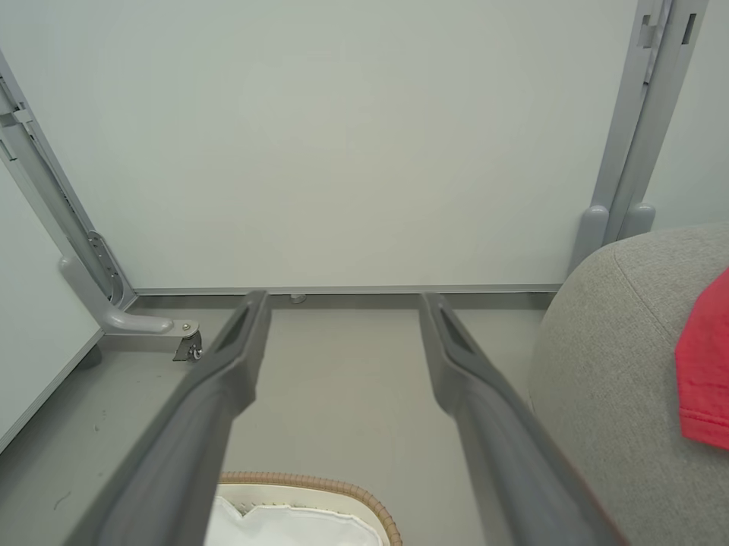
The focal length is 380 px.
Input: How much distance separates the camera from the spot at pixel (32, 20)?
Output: 47.2 centimeters, roughly.
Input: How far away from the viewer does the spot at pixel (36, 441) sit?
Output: Roughly 56.7 centimeters from the viewpoint.
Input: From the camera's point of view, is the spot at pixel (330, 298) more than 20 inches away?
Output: yes
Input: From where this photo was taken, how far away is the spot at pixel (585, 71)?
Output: It's about 48.9 centimeters away.
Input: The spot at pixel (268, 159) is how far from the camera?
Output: Maybe 58.6 centimeters.
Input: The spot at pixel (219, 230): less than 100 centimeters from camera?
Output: yes
